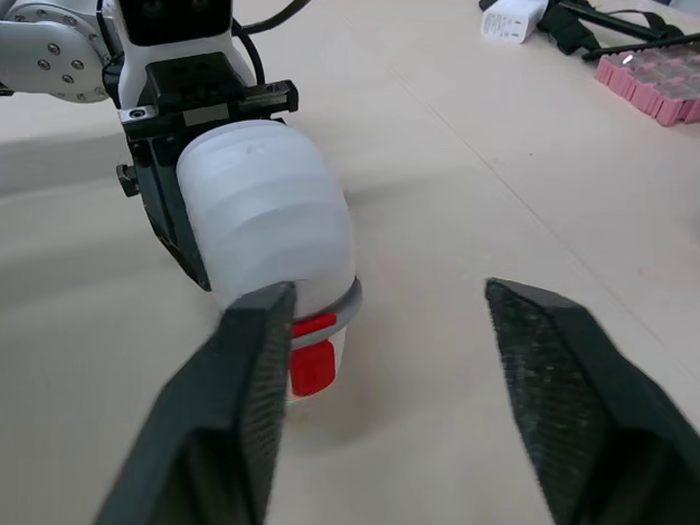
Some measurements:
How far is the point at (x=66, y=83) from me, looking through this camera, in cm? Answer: About 25.4 centimetres.
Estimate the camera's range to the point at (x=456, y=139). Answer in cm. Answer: Depth: 34.9 centimetres.
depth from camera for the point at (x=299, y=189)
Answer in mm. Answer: Looks like 127 millimetres.
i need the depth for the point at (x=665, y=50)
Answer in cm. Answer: About 41.1 centimetres.
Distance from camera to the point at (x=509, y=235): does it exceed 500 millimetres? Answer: No
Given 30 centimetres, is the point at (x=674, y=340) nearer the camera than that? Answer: Yes
